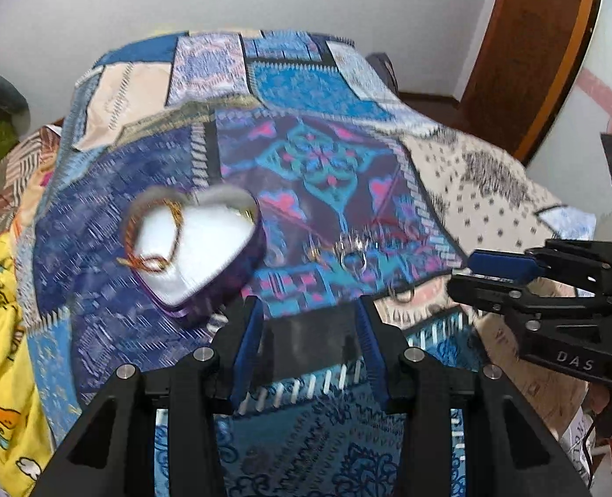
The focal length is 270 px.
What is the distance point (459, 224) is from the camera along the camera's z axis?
239 mm

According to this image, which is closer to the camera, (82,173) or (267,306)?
(267,306)

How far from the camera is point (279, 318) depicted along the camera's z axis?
0.553 feet

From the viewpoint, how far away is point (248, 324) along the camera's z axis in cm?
10.3

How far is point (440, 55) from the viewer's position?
1398mm

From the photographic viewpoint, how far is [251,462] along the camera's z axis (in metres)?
0.11

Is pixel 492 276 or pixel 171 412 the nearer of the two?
pixel 171 412

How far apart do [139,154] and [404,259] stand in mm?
268

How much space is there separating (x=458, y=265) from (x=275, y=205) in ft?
0.57

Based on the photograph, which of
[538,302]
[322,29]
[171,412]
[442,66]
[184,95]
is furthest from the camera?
[442,66]

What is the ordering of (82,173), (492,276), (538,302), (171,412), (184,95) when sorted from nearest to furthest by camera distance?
1. (171,412)
2. (538,302)
3. (492,276)
4. (82,173)
5. (184,95)

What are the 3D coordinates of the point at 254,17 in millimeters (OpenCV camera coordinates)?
(-261, -1137, 952)

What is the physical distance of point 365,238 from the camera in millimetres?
224

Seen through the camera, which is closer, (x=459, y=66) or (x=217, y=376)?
(x=217, y=376)

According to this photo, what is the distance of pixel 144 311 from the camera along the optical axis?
0.516 feet

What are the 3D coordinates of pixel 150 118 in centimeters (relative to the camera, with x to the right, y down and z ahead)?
(-26.8, -21.8, 36.6)

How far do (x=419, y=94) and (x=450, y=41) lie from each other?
0.52 m

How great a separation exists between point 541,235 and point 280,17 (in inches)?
57.30

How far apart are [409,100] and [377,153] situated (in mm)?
1882

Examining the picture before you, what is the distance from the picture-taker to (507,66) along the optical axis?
1.14m

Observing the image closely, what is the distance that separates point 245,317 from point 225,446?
82 mm

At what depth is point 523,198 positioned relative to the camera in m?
0.23

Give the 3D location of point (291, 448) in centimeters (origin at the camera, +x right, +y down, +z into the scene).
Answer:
(-0.8, 11.0, 11.9)
